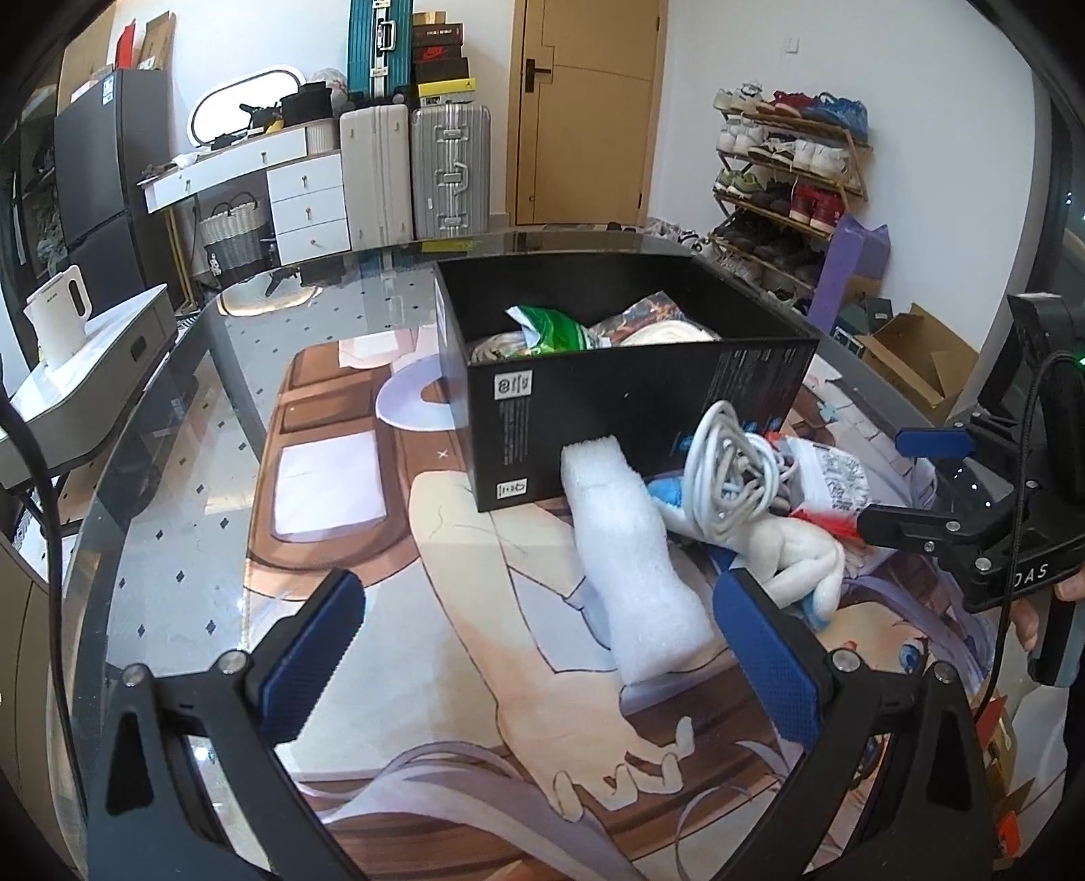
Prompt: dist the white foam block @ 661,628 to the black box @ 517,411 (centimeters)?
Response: 8.6 cm

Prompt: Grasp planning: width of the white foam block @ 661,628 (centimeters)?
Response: 2.8 cm

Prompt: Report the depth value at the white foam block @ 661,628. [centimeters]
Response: 10.9 cm

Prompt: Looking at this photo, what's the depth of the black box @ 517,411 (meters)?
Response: 0.146 m

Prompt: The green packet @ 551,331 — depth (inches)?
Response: 8.4 in

